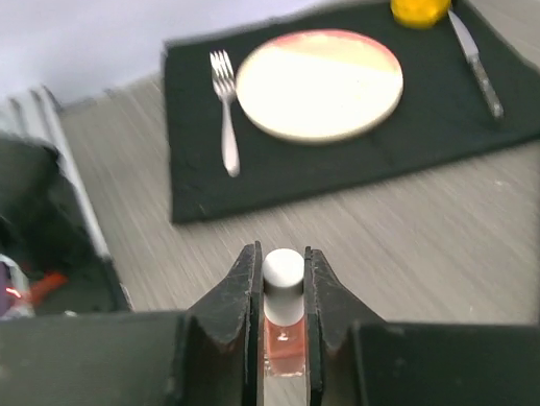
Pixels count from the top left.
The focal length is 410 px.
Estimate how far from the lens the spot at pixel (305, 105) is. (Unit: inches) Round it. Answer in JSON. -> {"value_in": 19}
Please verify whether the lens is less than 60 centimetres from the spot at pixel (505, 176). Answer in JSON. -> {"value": true}
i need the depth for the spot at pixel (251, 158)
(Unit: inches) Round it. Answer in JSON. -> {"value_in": 18}
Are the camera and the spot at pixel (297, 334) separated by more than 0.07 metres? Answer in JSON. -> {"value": true}
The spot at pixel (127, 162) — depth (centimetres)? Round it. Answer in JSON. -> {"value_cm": 50}
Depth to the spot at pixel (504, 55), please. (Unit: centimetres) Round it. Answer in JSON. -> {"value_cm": 50}
